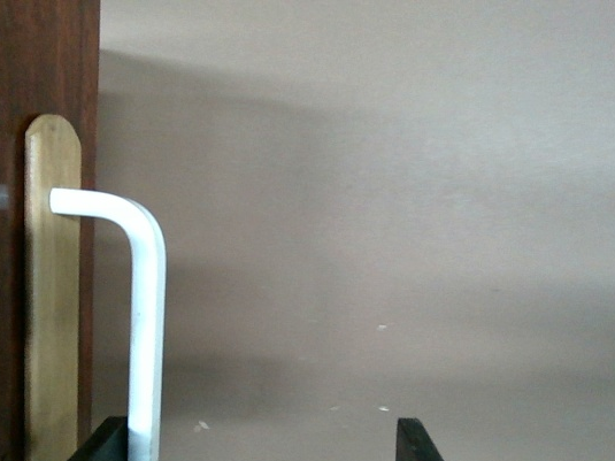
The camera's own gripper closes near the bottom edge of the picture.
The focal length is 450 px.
Prompt: Sideways move to line up with the white handle @ (143, 345), please. I need it in metres.
Response: left by 0.04 m

Prompt: Up or down, in the image from the gripper's camera, to point the fingers at the white handle @ (143, 345)?
Response: up

